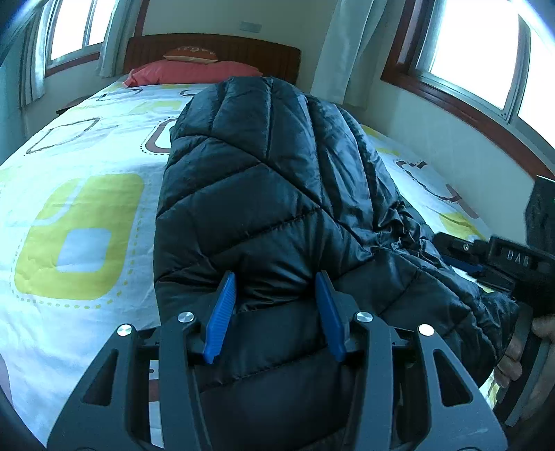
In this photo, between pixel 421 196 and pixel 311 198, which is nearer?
pixel 311 198

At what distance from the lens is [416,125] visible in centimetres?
68.1

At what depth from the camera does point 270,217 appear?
0.413ft

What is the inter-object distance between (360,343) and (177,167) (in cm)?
14.6

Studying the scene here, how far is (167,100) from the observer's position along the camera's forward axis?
22.85 inches

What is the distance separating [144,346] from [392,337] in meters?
0.098

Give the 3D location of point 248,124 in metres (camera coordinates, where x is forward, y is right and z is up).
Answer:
(0.137, -0.020, 0.071)

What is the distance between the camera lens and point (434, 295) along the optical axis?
0.366ft

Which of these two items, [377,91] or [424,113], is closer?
[424,113]

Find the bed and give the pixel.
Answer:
(79, 222)

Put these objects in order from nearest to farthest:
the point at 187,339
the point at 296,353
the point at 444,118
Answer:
the point at 187,339 < the point at 296,353 < the point at 444,118

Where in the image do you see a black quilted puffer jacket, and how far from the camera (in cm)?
[277, 194], 12.8 cm

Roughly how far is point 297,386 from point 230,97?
20.6 cm

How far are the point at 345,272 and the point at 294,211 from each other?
57 mm

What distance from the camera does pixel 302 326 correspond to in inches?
4.53

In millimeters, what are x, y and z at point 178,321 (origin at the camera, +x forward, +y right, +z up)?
(72, -39, -38)

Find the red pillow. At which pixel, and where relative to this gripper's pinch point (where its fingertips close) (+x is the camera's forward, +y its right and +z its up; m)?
(194,71), offset (0.808, -0.484, 0.927)

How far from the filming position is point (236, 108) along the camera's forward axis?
142 mm

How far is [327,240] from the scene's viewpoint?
13.2cm

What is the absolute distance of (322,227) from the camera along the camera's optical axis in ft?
0.428
